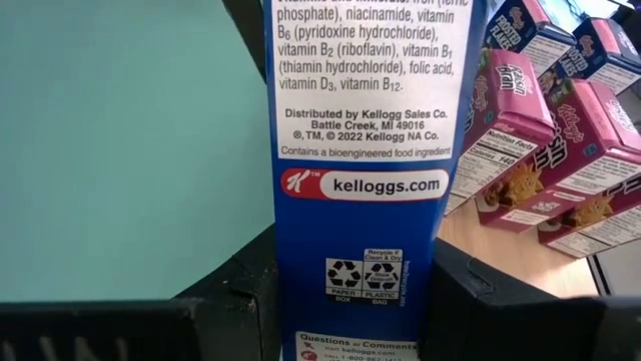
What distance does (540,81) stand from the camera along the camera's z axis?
36.4cm

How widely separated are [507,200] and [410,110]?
25.9 cm

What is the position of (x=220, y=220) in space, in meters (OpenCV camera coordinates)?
(-0.087, 0.037, 0.287)

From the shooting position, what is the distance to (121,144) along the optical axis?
0.300m

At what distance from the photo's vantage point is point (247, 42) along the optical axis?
0.282ft

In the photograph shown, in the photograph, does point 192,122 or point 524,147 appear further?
point 192,122

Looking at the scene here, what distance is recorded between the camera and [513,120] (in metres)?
0.199

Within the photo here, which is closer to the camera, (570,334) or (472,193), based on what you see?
(570,334)

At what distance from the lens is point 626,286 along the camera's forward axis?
33.8 cm

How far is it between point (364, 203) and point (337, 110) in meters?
0.020

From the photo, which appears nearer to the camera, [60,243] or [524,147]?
[524,147]

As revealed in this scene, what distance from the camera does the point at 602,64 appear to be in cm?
29.3

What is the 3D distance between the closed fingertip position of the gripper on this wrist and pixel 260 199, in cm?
20.9

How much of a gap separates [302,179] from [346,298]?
0.031m

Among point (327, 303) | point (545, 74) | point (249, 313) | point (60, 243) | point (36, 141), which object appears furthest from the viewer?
point (545, 74)

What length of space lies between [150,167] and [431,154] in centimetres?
28.9

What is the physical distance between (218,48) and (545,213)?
388 millimetres

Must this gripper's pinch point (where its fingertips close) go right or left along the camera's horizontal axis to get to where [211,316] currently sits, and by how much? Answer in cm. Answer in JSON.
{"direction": "left", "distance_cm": 2.4}

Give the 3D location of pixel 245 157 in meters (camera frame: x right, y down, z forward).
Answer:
(-0.074, -0.020, 0.327)

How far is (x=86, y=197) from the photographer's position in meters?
0.267

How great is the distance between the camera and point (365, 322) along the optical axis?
0.259 ft

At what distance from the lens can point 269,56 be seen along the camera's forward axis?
6.1 centimetres

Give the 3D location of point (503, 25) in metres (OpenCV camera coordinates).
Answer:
(0.186, -0.153, 0.326)

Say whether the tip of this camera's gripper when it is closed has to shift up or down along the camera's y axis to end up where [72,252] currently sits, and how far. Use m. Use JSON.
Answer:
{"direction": "down", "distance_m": 0.038}

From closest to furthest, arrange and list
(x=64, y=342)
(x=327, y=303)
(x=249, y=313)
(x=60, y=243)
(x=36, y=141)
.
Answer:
(x=64, y=342), (x=249, y=313), (x=327, y=303), (x=60, y=243), (x=36, y=141)

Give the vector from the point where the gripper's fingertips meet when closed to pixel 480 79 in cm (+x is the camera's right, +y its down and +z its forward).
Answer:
(10.5, -8.9, 12.4)

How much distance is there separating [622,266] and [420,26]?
0.445 m
